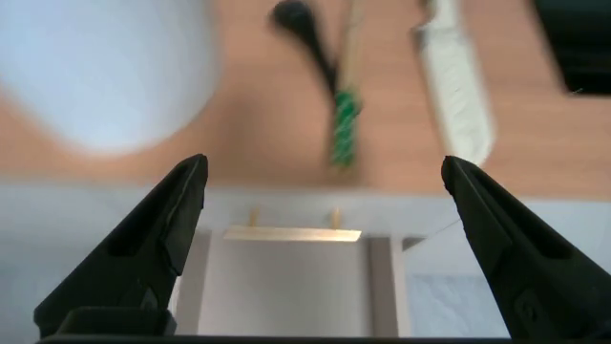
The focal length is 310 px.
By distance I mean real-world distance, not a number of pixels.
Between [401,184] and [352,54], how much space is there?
0.145 meters

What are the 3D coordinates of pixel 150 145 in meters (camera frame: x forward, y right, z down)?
(0.253, -0.125, -0.020)

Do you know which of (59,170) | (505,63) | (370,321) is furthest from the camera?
(370,321)

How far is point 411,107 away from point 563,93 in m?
0.163

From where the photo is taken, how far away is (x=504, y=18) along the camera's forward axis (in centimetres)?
35.6

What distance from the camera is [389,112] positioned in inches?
11.15

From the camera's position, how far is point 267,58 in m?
0.302

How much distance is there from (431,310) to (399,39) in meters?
0.849

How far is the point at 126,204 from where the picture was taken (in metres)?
0.284

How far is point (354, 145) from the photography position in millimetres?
266

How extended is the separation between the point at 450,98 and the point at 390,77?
58 mm

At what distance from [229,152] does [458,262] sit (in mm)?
606

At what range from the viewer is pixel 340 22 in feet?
1.113

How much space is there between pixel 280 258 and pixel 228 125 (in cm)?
39.5

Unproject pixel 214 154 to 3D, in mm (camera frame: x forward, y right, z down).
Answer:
(255, -73, -13)

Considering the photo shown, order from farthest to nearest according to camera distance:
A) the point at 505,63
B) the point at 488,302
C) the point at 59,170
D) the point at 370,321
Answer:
the point at 488,302 > the point at 370,321 > the point at 505,63 > the point at 59,170

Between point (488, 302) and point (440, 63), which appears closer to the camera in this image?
point (440, 63)

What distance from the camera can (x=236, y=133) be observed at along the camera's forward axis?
0.865 ft

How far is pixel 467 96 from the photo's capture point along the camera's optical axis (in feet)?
0.936

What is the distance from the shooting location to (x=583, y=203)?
263 mm

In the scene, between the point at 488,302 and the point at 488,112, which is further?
the point at 488,302

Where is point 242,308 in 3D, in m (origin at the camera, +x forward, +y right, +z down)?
(0.571, -0.113, 0.252)
